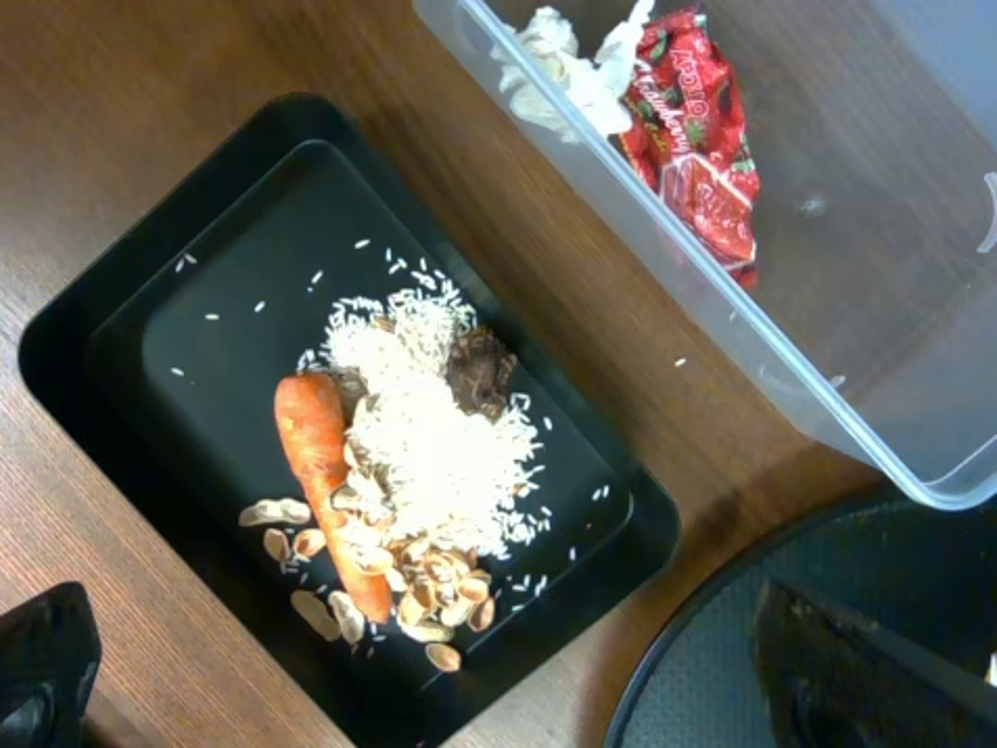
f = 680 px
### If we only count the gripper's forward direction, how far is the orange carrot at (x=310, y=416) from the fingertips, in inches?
7.8

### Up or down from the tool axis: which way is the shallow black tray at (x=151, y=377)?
down

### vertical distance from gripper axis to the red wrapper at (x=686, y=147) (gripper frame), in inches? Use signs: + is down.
-1.2

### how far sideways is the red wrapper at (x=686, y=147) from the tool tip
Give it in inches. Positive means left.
-4.7

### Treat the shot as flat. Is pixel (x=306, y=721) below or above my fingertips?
Below.

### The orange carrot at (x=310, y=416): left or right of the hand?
left

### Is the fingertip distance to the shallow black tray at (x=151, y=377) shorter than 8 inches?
No.

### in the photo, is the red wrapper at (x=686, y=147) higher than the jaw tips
Yes.

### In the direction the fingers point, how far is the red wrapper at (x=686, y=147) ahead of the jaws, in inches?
10.3

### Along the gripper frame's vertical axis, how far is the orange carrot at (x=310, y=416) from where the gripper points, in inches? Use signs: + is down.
3.1

